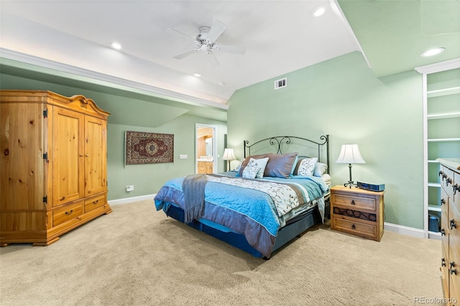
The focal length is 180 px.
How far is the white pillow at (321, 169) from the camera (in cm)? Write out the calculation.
Endpoints: (322, 162), (319, 176)
Actual span ≈ 25.6 cm
Span in the image = √((322 − 319)² + (176 − 162)²) = 14 px
Depth = focal length × actual span ÷ span in the image = 180 × 25.6 ÷ 14 = 329.1 cm
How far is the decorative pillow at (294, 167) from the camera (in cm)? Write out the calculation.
Endpoints: (298, 155), (289, 177)
Actual span ≈ 40.8 cm
Span in the image = √((298 − 289)² + (177 − 155)²) = 24 px
Depth = focal length × actual span ÷ span in the image = 180 × 40.8 ÷ 24 = 306.0 cm
